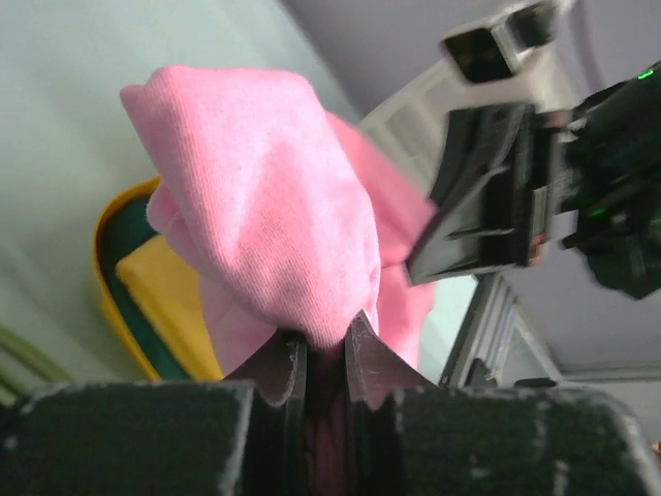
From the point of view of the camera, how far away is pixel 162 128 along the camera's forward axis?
98 mm

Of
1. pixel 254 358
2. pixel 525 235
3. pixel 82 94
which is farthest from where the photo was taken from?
pixel 82 94

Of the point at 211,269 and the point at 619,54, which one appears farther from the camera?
the point at 619,54

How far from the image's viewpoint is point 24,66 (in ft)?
1.146

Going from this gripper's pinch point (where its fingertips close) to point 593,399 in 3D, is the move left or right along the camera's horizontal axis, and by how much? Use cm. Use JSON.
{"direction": "right", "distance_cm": 2.3}

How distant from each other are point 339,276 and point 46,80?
40.2 centimetres

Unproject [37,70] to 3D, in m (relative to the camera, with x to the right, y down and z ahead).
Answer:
(-0.273, -0.168, 0.356)

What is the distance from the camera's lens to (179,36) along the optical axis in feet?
1.526

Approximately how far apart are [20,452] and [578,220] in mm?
341

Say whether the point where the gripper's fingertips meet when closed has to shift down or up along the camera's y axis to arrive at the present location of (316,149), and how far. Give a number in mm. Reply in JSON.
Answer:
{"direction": "up", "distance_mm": 50}

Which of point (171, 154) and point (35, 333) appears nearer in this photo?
point (171, 154)

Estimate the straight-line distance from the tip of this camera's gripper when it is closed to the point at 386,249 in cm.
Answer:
8.4

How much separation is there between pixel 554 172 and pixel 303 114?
0.591ft

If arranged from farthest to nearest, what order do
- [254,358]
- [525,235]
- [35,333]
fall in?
[35,333] → [525,235] → [254,358]

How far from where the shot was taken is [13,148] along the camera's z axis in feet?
1.079

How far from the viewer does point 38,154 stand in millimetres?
339

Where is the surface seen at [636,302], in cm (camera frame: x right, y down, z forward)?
(53.6, 8.2, 72.2)

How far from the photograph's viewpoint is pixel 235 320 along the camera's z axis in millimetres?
126

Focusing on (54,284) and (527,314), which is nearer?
(54,284)

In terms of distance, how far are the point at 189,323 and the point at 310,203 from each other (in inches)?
8.21

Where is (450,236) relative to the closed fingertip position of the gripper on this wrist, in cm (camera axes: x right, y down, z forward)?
(6.6, -2.9, 8.2)

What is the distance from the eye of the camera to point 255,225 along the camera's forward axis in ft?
0.335

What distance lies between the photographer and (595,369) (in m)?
0.851

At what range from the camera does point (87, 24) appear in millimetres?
396

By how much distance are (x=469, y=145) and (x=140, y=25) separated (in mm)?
398

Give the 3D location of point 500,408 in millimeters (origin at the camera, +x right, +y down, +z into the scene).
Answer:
(13, 12, 32)

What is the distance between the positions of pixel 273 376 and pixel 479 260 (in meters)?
0.205
